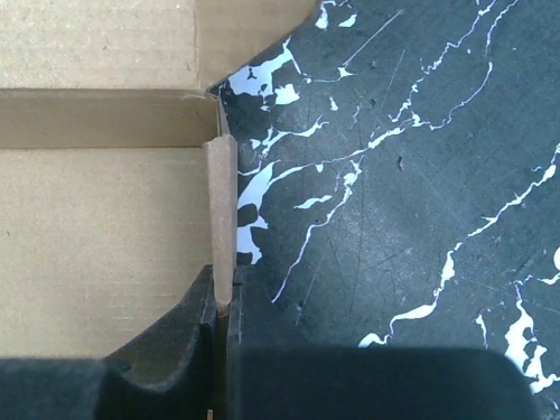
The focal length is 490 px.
[INFO] camera-to-point at (x=262, y=280) distance (meters): 0.162
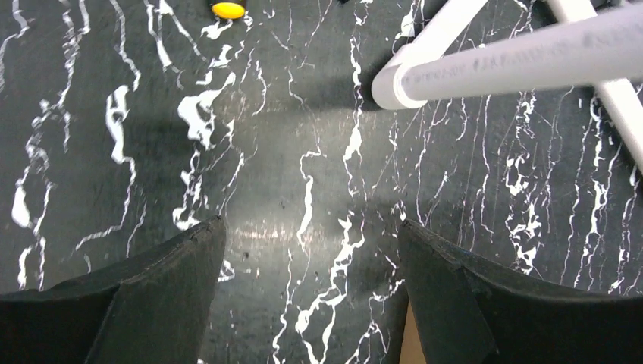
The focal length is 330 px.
[INFO] camera-to-point at (x=421, y=146) distance (meters): 0.299
